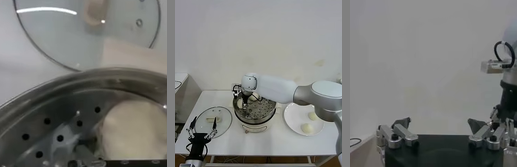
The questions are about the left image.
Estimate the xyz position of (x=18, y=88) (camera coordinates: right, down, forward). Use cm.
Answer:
(-10.5, 0.9, 38.5)

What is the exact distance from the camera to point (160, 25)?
0.442m

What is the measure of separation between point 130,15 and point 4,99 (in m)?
0.287

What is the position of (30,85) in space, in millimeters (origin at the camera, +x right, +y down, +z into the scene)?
(-87, 4, 388)

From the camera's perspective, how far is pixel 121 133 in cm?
22.7

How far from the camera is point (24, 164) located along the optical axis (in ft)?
0.772

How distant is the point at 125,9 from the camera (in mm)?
439

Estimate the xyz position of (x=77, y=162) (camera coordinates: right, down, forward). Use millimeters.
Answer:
(-4, 59, 160)

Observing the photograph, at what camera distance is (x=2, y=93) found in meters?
0.381

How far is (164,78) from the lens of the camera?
0.219 metres

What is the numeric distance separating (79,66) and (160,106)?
0.203 m

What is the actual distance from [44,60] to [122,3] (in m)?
0.198

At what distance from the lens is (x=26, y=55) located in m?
0.398

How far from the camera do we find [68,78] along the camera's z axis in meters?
0.228

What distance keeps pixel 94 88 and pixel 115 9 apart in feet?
0.846

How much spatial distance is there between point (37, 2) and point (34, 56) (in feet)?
0.337

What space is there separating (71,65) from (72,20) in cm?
8.9

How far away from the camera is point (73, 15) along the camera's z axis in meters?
0.422
